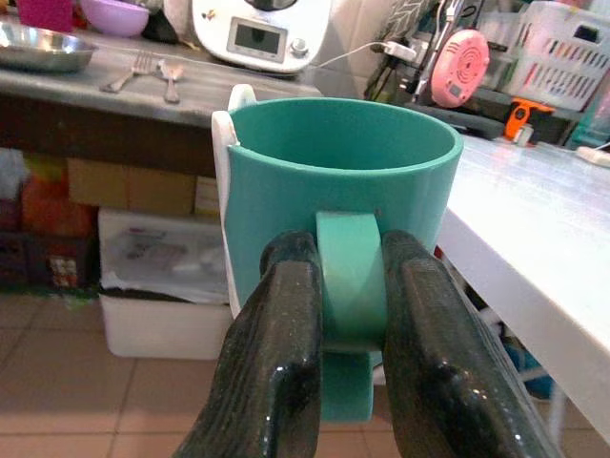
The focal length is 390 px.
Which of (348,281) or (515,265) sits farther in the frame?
(515,265)

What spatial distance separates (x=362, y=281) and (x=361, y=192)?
23 millimetres

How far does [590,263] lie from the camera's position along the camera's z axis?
320mm

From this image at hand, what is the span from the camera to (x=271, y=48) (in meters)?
0.813

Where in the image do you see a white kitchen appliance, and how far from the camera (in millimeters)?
[259,33], 814 millimeters

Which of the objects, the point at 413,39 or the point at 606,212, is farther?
the point at 413,39

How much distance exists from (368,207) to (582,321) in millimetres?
226

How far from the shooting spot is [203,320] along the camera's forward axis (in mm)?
922

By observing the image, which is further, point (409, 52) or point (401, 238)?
point (409, 52)

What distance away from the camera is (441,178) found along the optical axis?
10.2 centimetres

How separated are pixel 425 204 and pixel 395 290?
38mm

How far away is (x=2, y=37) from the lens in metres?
0.509

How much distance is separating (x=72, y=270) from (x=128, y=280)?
33.8 cm

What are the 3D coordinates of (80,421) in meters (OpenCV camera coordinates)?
(-0.495, 0.431, 0.839)

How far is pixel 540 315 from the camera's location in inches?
10.48

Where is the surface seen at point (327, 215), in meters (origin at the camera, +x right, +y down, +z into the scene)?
(0.005, -0.002, 0.092)

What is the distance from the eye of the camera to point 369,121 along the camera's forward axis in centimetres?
15.4

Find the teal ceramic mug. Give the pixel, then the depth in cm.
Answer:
(337, 181), 8.9 cm

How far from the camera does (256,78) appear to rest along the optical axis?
76.1 centimetres
